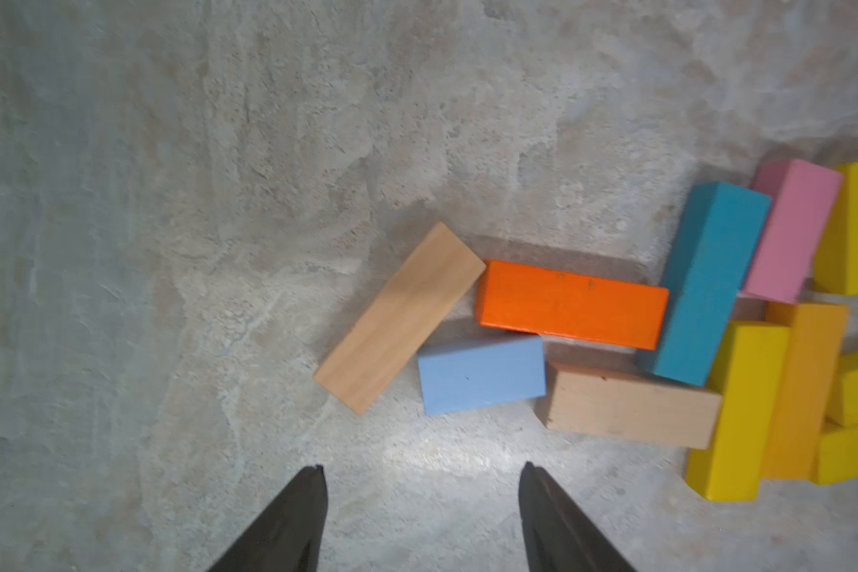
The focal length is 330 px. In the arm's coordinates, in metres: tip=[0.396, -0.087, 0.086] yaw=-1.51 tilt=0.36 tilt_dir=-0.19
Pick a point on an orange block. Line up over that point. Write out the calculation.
Orange block: at (572, 303)
Where the gripper would land: (412, 383)
Error right in the picture ~ 0.074 m
Error up in the picture ~ 0.038 m
Picture right, in the arm's axes = (cos(yaw), sin(yaw)) = (cos(-1.51), sin(-1.51)) = (0.061, -0.998)
Picture up, in the arm's axes = (-sin(yaw), cos(yaw)) = (0.998, 0.061)
Move = error right * picture right + error up * picture up = 0.074 * (0.061, -0.998) + 0.038 * (0.998, 0.061) = (0.042, -0.072) m
Goal = tip + move = (0.396, -0.087) + (0.042, -0.072) = (0.438, -0.159) m
Distance to move = sqrt(0.042**2 + (-0.072)**2) = 0.083 m
Lined up already (within 0.02 m)? 0.083 >= 0.02, so no
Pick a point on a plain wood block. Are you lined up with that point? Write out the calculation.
Plain wood block: at (399, 317)
Where the gripper would land: (412, 383)
Error right in the picture ~ -0.007 m
Error up in the picture ~ 0.033 m
Picture right, in the arm's axes = (cos(yaw), sin(yaw)) = (cos(-1.51), sin(-1.51)) = (0.061, -0.998)
Picture up, in the arm's axes = (-sin(yaw), cos(yaw)) = (0.998, 0.061)
Move = error right * picture right + error up * picture up = -0.007 * (0.061, -0.998) + 0.033 * (0.998, 0.061) = (0.033, 0.009) m
Goal = tip + move = (0.396, -0.087) + (0.033, 0.009) = (0.429, -0.078) m
Distance to move = sqrt(0.033**2 + 0.009**2) = 0.034 m
Lined up (within 0.02 m)? 0.034 >= 0.02, so no
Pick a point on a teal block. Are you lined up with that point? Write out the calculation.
Teal block: at (706, 283)
Where the gripper would land: (412, 383)
Error right in the picture ~ 0.139 m
Error up in the picture ~ 0.046 m
Picture right, in the arm's axes = (cos(yaw), sin(yaw)) = (cos(-1.51), sin(-1.51)) = (0.061, -0.998)
Picture up, in the arm's axes = (-sin(yaw), cos(yaw)) = (0.998, 0.061)
Move = error right * picture right + error up * picture up = 0.139 * (0.061, -0.998) + 0.046 * (0.998, 0.061) = (0.054, -0.136) m
Goal = tip + move = (0.396, -0.087) + (0.054, -0.136) = (0.450, -0.223) m
Distance to move = sqrt(0.054**2 + (-0.136)**2) = 0.146 m
Lined up (within 0.02 m)? 0.146 >= 0.02, so no
